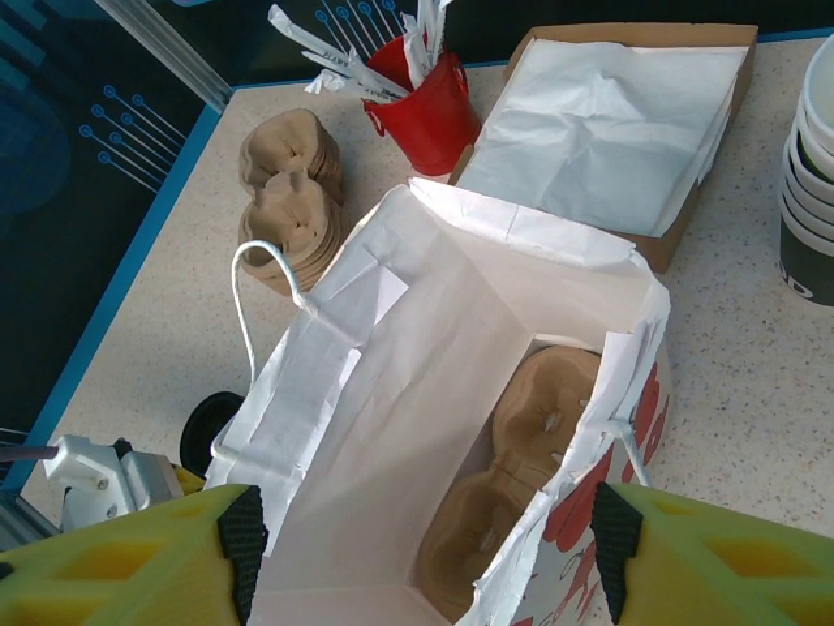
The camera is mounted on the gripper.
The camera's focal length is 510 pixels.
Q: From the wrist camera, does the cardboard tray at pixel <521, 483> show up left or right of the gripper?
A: To bring the tool in line with the cardboard tray at pixel <521, 483>, nudge it right.
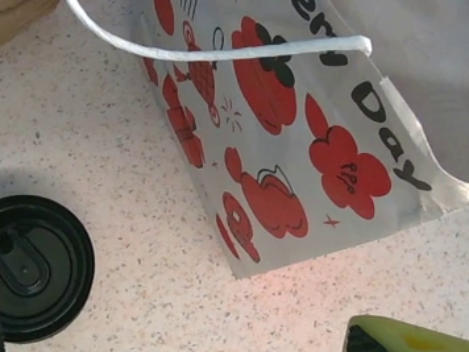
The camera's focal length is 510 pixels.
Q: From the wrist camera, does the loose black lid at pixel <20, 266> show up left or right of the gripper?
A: To bring the tool in line with the loose black lid at pixel <20, 266>, nudge it left.
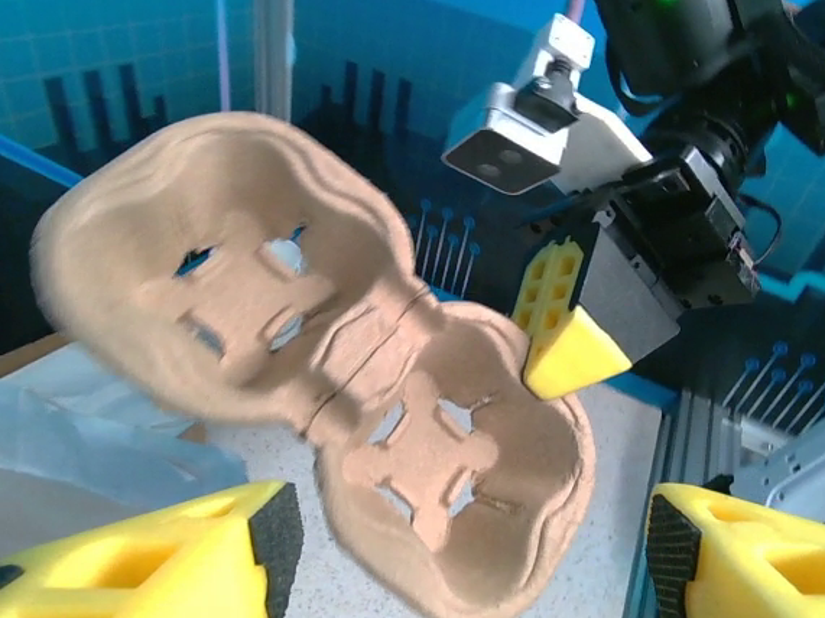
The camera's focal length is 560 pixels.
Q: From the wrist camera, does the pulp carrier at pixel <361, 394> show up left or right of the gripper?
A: To bring the tool in line with the pulp carrier at pixel <361, 394>, nudge it left.
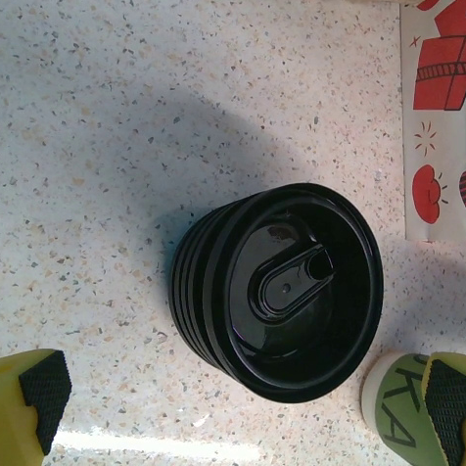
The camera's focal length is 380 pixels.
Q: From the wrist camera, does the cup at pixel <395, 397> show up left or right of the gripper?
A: To bring the tool in line with the cup at pixel <395, 397>, nudge it right.
